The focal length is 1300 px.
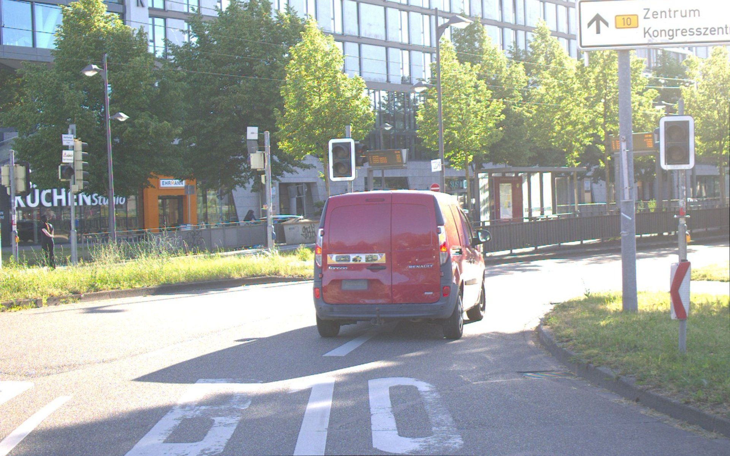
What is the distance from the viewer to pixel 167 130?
54.1 m

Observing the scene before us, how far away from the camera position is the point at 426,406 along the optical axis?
1048cm

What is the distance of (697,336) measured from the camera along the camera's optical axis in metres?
13.4

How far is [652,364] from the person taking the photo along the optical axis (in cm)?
1125

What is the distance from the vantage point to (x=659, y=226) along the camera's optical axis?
43.2 metres

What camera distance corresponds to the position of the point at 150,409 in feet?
34.0

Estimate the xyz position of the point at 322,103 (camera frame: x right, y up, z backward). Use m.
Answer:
(-1.48, 4.35, -47.71)

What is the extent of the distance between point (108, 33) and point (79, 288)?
114 feet

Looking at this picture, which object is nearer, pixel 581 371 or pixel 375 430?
pixel 375 430

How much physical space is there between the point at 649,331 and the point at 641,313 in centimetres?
304

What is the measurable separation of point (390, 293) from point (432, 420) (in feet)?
16.7

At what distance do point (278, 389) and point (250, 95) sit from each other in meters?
49.6

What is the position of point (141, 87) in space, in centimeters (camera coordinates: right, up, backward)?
(-924, 562, -5437)

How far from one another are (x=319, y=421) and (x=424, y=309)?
5.11 m

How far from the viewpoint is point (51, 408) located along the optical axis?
10431mm

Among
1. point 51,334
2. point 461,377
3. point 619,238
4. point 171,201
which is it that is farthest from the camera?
point 171,201

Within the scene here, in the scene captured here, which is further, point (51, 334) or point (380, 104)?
point (380, 104)

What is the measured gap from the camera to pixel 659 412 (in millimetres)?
9859

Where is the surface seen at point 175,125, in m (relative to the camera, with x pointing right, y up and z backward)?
(-7.78, 4.02, -54.05)

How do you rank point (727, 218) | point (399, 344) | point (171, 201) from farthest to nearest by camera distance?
point (171, 201), point (727, 218), point (399, 344)

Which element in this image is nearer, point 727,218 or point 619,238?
point 619,238

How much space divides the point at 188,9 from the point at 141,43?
23.4 m

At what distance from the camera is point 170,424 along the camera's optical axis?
31.4ft
